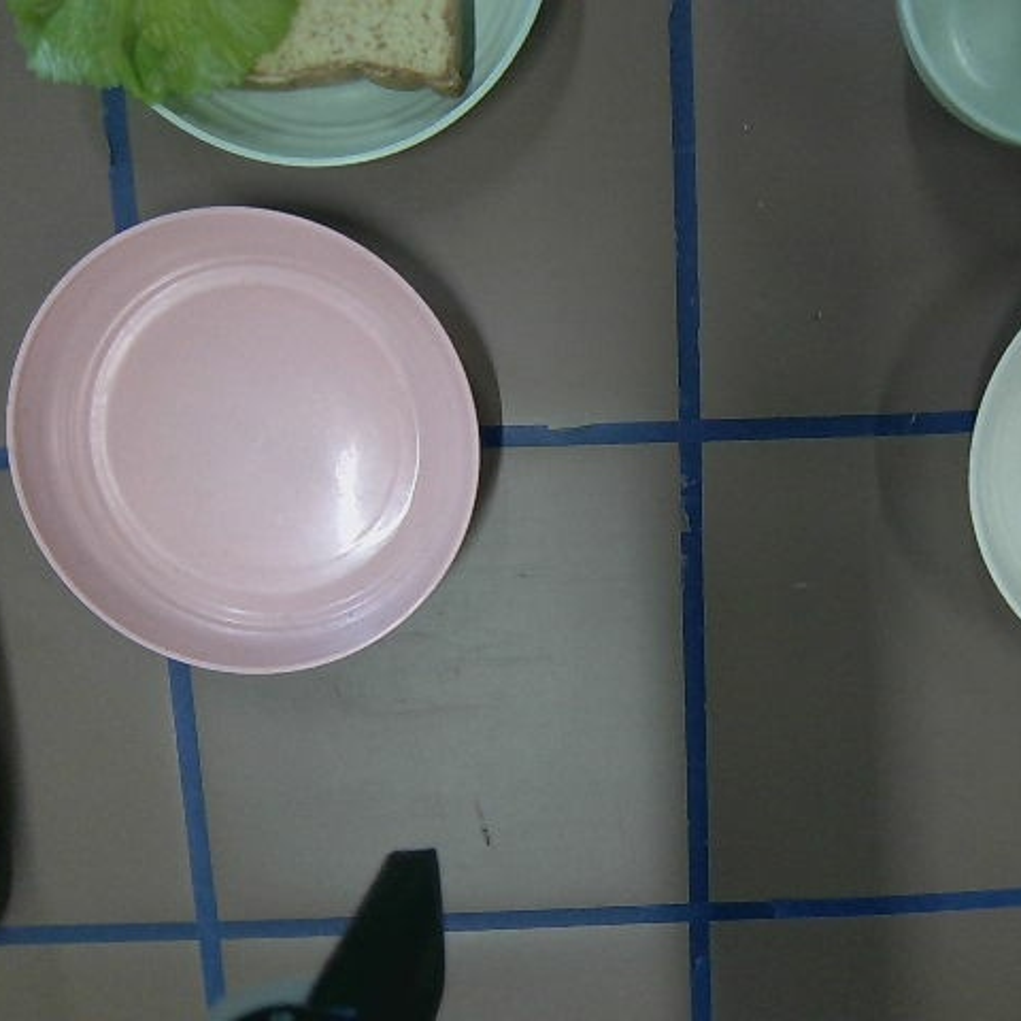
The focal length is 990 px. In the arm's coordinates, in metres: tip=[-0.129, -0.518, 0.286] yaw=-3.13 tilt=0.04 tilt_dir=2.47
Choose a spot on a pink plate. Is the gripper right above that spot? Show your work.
Pink plate: pixel (243, 424)
Spot straight below the gripper: (670, 549)
Error right in the image ≈ -0.189 m
Error up in the image ≈ 0.064 m
Image right, in the arm's axes = (cos(yaw), sin(yaw)) = (cos(-3.13), sin(-3.13)) = (-1.000, -0.012)
Image up, in the arm's axes = (-sin(yaw), cos(yaw)) = (0.012, -1.000)
Move = error right * image right + error up * image up = -0.189 * (-1.000, -0.012) + 0.064 * (0.012, -1.000) = (0.190, -0.062) m
New position = tip + move = (-0.129, -0.518) + (0.190, -0.062) = (0.061, -0.580) m
Length of the move = sqrt(0.190^2 + (-0.062)^2) = 0.200 m
Lined up (within 0.02 m)? 0.200 >= 0.02, so no
